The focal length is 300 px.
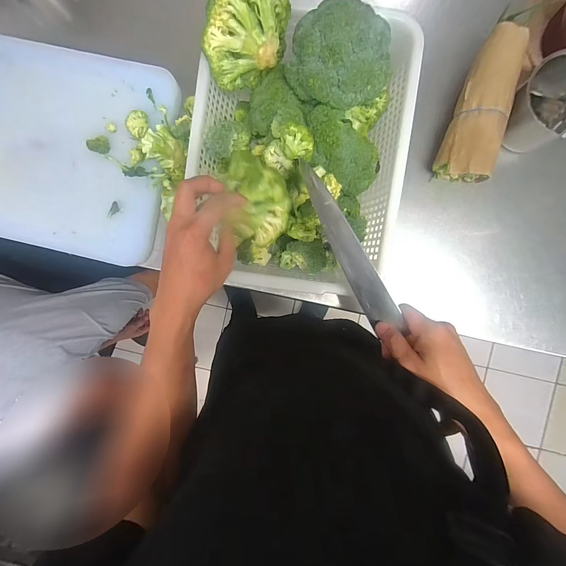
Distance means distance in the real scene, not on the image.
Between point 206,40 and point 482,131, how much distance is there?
1.338 feet

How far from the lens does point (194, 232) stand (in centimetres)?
29.6

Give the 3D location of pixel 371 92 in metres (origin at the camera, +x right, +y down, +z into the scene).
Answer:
(0.111, -0.240, 0.376)

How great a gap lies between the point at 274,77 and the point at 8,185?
1.655ft

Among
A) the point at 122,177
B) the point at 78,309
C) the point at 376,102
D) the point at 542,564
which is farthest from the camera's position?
the point at 78,309

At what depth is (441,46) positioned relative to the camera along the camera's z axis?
0.502 metres

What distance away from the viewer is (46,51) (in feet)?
1.612

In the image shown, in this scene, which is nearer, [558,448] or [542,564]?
[542,564]

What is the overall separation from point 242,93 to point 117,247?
0.347m

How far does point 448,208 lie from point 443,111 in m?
0.170

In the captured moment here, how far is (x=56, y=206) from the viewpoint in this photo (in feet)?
1.708

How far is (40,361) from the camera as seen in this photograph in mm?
546

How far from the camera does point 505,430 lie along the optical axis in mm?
297

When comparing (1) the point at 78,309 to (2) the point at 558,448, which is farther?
(2) the point at 558,448

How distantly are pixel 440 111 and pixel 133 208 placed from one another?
1.838ft

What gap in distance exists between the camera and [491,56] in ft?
1.441

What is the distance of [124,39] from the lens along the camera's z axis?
2.194 feet

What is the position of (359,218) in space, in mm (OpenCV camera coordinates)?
(114, -99, 454)

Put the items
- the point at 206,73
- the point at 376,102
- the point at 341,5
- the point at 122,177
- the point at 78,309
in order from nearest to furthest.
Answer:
the point at 341,5 → the point at 206,73 → the point at 376,102 → the point at 122,177 → the point at 78,309

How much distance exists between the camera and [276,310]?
1.455 metres

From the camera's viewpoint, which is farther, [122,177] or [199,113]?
[122,177]

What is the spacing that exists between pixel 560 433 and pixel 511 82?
1545 mm

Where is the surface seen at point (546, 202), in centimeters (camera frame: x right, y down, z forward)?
(44.4, -13.8, 51.5)
